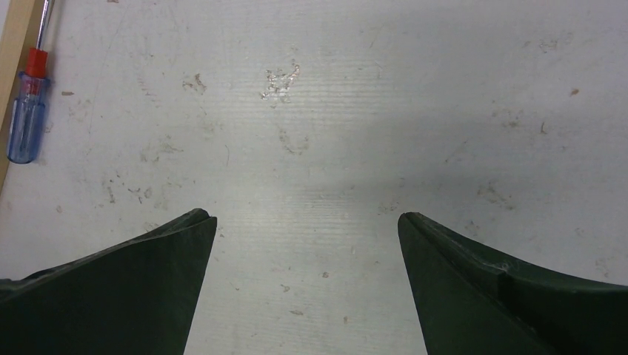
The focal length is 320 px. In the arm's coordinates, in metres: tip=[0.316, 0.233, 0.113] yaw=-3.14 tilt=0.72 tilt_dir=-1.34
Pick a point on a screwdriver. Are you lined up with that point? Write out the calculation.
Screwdriver: at (29, 106)
Going straight down, the gripper lands at: (333, 178)
Error right in the image ≈ -0.261 m
Error up in the image ≈ 0.055 m
Image right, in the arm's axes = (cos(yaw), sin(yaw)) = (cos(-3.14), sin(-3.14)) = (-1.000, -0.002)
Image up, in the arm's axes = (-sin(yaw), cos(yaw)) = (0.002, -1.000)
Move = error right × image right + error up × image up = -0.261 × (-1.000, -0.002) + 0.055 × (0.002, -1.000) = (0.261, -0.054) m
Goal = tip + move = (0.316, 0.233) + (0.261, -0.054) = (0.577, 0.179) m
Distance to move = √(0.261² + (-0.054)²) = 0.267 m
Lined up (within 0.02 m)? 0.267 ≥ 0.02, so no
